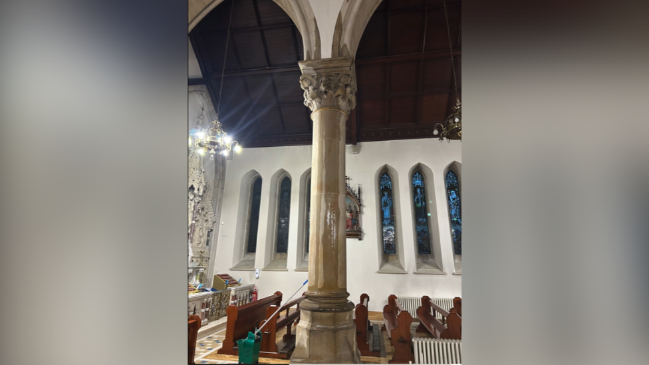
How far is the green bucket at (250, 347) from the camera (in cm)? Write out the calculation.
Edges: (249, 331), (249, 364)
Actual size ≈ 34.4 cm
Apparent size = 364 - 331 = 33 px
Focal length ≈ 330 px
Depth = focal length × actual size / apparent size = 330 × 34.4 / 33 = 344.0 cm
